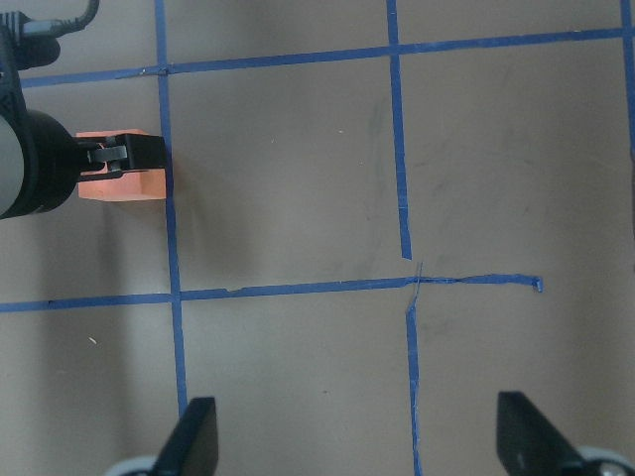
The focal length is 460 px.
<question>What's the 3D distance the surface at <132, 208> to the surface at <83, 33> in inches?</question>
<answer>7.7</answer>
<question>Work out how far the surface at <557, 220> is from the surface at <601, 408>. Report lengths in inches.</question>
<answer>7.8</answer>
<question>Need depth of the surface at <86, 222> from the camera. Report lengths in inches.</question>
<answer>19.4</answer>
